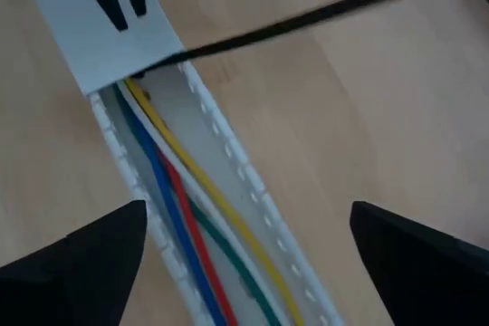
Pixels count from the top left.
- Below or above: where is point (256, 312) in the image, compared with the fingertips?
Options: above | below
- below
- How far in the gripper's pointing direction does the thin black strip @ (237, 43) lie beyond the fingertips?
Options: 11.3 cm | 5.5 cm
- 11.3 cm
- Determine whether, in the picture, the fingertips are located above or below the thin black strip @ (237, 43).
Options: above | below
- below
